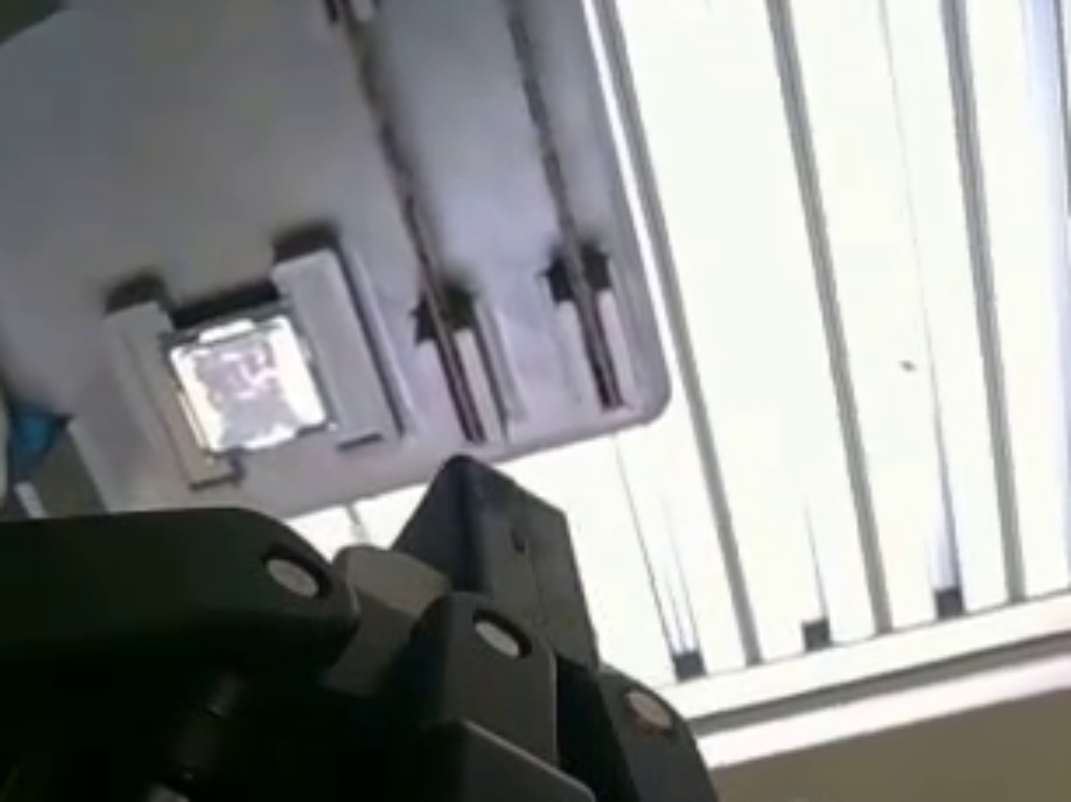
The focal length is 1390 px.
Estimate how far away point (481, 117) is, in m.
0.332
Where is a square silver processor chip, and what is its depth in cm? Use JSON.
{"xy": [246, 379], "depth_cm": 35.7}
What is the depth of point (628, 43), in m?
0.331
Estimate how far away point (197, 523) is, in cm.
11.1
